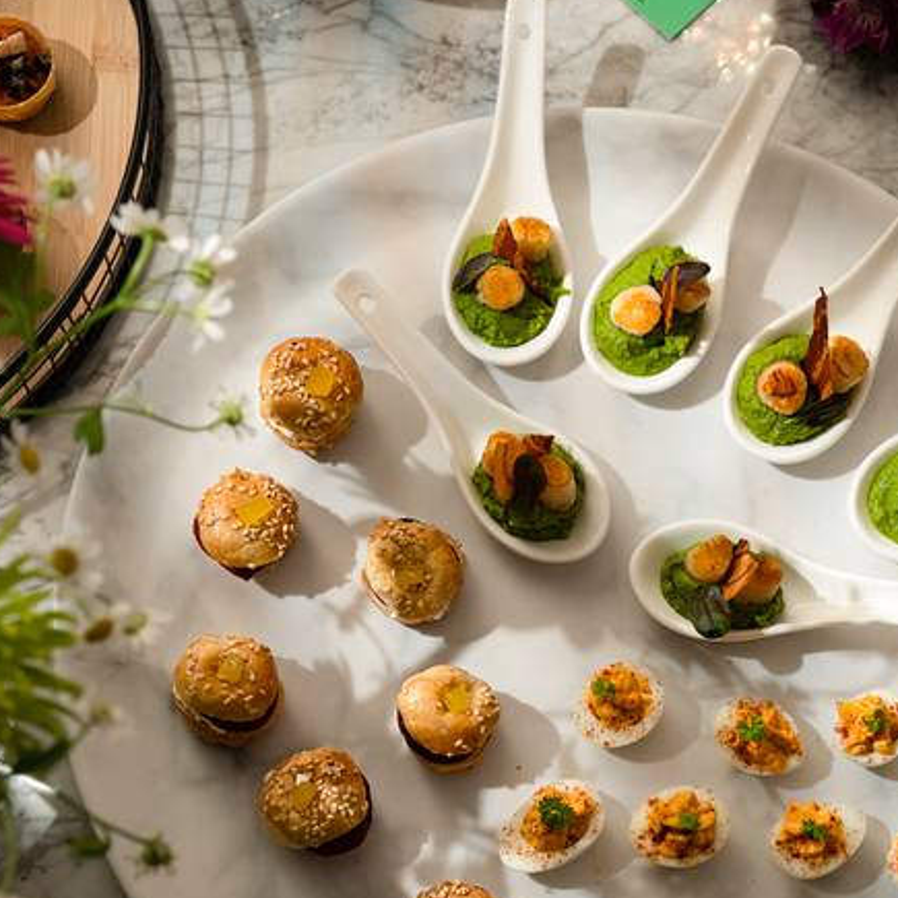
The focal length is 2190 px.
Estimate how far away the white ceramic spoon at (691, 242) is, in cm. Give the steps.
Opposite edges: (801, 60), (608, 385)
Real span parallel to the image plane ≈ 13.7 cm
Span in the image = √((801 − 608)² + (385 − 60)²) = 378 px
Depth = focal length × real span / span in the image = 2190 × 13.7 / 378 = 79.4 cm
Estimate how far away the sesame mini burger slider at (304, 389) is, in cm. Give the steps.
Opposite edges: (314, 336), (314, 457)
Real span parallel to the image plane ≈ 4.3 cm
Span in the image = 457 − 336 = 121 px
Depth = focal length × real span / span in the image = 2190 × 4.3 / 121 = 77.8 cm
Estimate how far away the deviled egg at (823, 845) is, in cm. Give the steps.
Opposite edges: (769, 840), (863, 839)
Real span parallel to the image plane ≈ 3.3 cm
Span in the image = √((863 − 769)² + (840 − 839)²) = 94 px
Depth = focal length × real span / span in the image = 2190 × 3.3 / 94 = 76.9 cm
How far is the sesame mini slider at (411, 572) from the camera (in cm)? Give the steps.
Opposite edges: (411, 518), (412, 628)
Real span parallel to the image plane ≈ 3.8 cm
Span in the image = √((412 − 411)² + (628 − 518)²) = 110 px
Depth = focal length × real span / span in the image = 2190 × 3.8 / 110 = 75.7 cm
